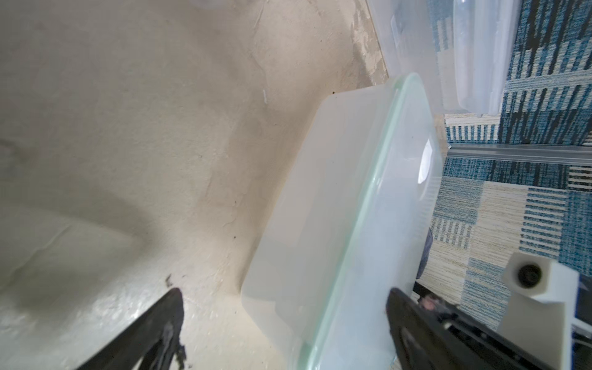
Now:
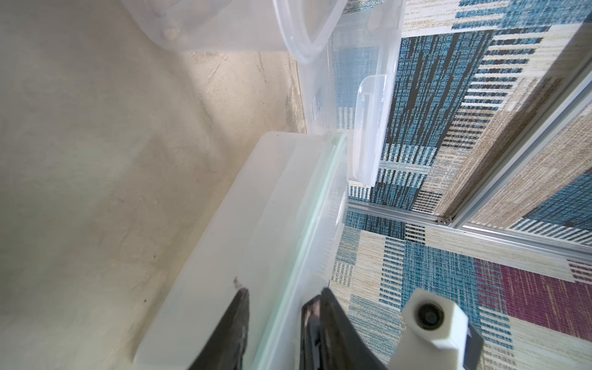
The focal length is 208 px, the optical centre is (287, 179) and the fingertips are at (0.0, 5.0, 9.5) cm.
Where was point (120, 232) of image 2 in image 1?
[204, 181]
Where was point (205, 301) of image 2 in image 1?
[290, 249]
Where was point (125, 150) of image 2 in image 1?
[194, 113]
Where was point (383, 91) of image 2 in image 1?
out of view
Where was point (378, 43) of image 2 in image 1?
out of view
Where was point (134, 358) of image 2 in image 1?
[241, 288]
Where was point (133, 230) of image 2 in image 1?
[214, 180]
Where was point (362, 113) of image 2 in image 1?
[466, 20]
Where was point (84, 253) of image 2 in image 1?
[183, 197]
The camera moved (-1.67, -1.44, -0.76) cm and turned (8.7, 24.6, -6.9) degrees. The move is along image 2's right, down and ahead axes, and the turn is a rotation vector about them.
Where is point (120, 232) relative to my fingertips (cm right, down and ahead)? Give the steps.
In image 1: (204, 181)
Lens distortion: small
Corrected for the turn = (204, 181) rotated by (-8.7, -24.6, 6.9) degrees = (65, 199)
Parallax in x = 65 − 120 = -55 px
Pixels from centre = 65 − 287 = -222 px
Depth = (focal length × move right − pixels from centre × move ahead) / parallax = (208 × (-1.67) − (-222) × (-0.76)) / (-55) = (-347.36 − 168.72) / (-55) = -516.08 / (-55) = 9.4 cm
Right of the camera ≈ -7.5 cm
Down from the camera ≈ 2.2 cm
From the fingertips = (right, down, depth) − fingertips = (-7.5, 2.2, 9.4) − (0.0, 5.0, 9.5) = (-7.5, -2.8, -0.1) cm
Between the fingers? no
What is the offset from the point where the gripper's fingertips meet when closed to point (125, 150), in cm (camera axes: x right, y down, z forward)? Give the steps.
In image 1: (194, 113)
Lens distortion: small
Corrected for the turn = (194, 113) rotated by (-8.7, -24.6, 6.9) degrees = (72, 110)
Parallax in x = 72 − 125 = -53 px
Pixels from centre = 72 − 287 = -215 px
Depth = (focal length × move right − pixels from centre × move ahead) / parallax = (208 × (-1.67) − (-215) × (-0.76)) / (-53) = (-347.36 − 163.4) / (-53) = -510.76 / (-53) = 9.6 cm
Right of the camera = (x − centre x) × depth / focal length = (125 − 287) × 9.6 / 208 = -7.5 cm
Down from the camera = (y − centre y) × depth / focal length = (150 − 179) × 9.6 / 208 = -1.3 cm
From the fingertips = (right, down, depth) − fingertips = (-7.5, -1.3, 9.6) − (0.0, 5.0, 9.5) = (-7.5, -6.3, 0.1) cm
Between the fingers? no
